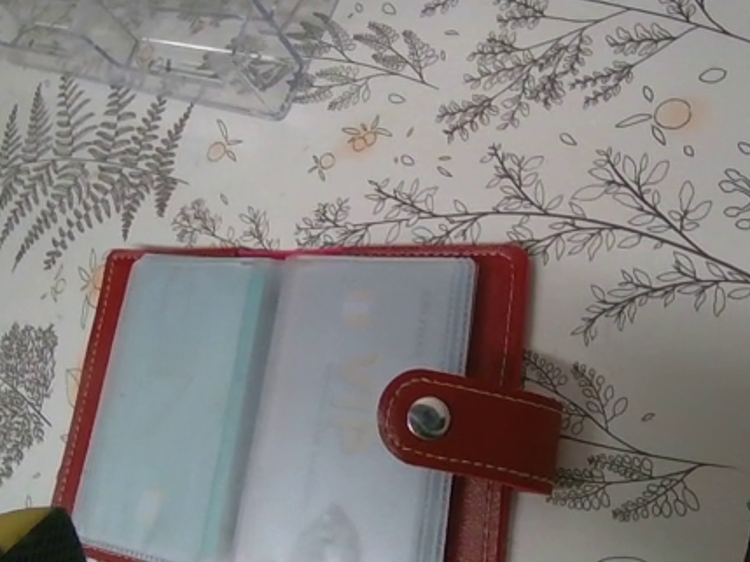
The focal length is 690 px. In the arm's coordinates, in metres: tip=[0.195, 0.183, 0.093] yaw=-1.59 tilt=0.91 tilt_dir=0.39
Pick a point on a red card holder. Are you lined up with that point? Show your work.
Red card holder: at (499, 442)
Going straight down, the gripper lands at: (572, 534)
Gap right in the image ≈ -0.008 m
Gap up in the image ≈ 0.019 m
Image right, in the arm's axes = (cos(yaw), sin(yaw)) = (cos(-1.59), sin(-1.59)) = (-0.019, -1.000)
Image up, in the arm's axes = (-sin(yaw), cos(yaw)) = (1.000, -0.019)
Move = gap right × image right + gap up × image up = -0.008 × (-0.019, -1.000) + 0.019 × (1.000, -0.019) = (0.019, 0.008) m
Target = tip + move = (0.195, 0.183) + (0.019, 0.008) = (0.214, 0.191) m
Distance to move = √(0.019² + 0.008²) = 0.021 m
Lined up (within 0.02 m)? 0.021 ≥ 0.02, so no
